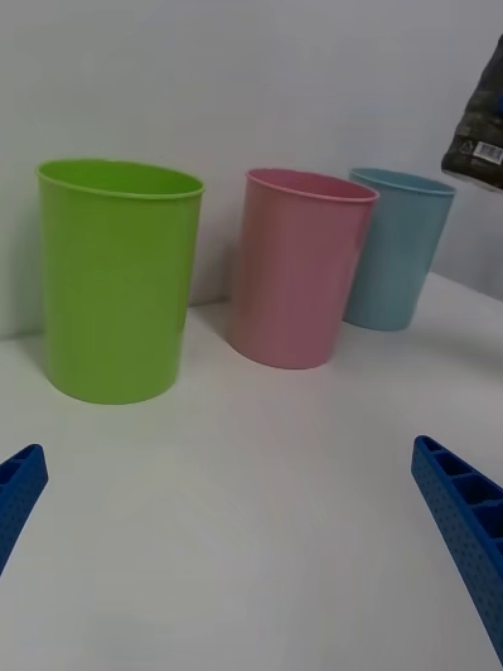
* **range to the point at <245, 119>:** 63 cm.
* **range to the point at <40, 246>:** 55 cm.
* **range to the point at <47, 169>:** 46 cm.
